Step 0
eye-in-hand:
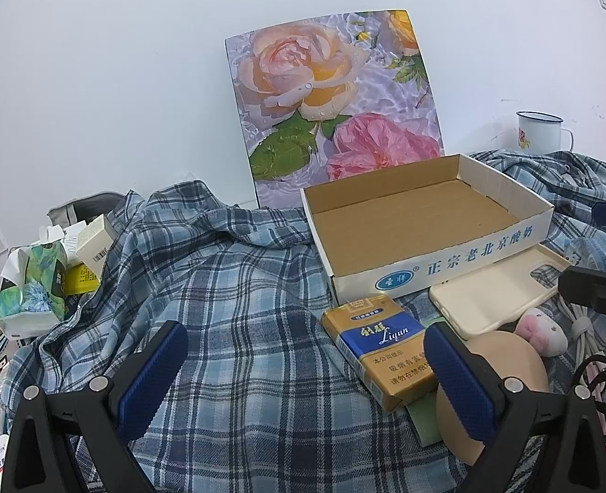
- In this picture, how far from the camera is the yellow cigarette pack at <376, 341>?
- 0.166 m
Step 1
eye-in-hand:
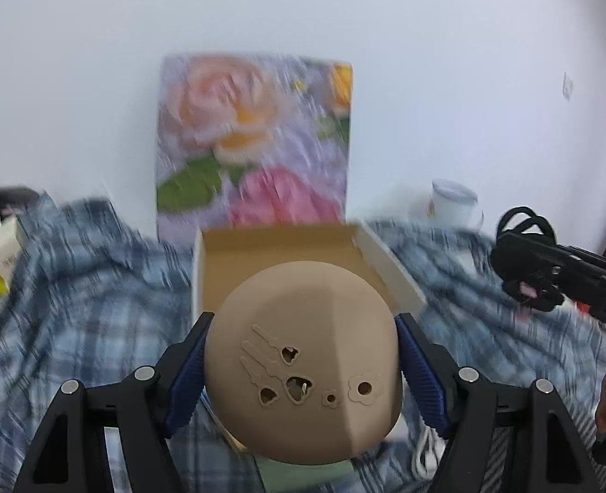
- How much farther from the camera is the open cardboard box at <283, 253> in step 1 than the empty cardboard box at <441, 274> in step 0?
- 0.188 m
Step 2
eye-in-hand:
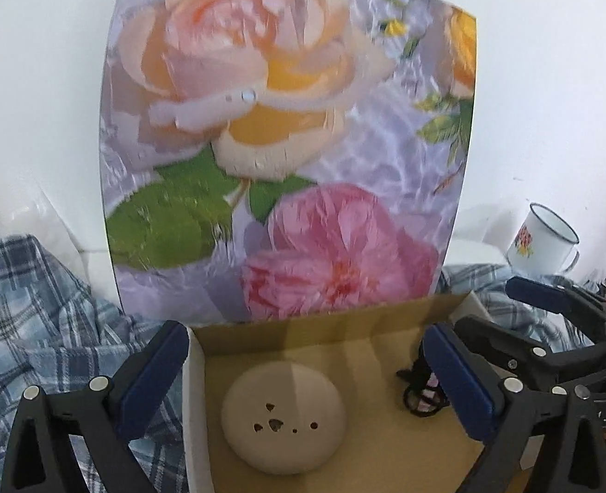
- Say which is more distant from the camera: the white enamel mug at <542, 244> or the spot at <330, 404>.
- the white enamel mug at <542, 244>
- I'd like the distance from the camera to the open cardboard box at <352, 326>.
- 0.210 m
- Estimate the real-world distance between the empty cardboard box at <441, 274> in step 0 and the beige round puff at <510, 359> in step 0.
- 0.106 m
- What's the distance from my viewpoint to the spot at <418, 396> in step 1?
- 0.076 m
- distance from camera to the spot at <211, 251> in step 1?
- 0.380 m
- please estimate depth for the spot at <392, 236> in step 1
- 0.434 m
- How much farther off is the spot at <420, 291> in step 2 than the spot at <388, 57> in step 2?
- 0.091 m
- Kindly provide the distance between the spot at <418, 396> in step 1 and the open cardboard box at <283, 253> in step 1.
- 0.337 m
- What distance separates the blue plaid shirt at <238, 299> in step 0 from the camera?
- 0.260 m
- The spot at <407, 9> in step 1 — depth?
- 0.385 m
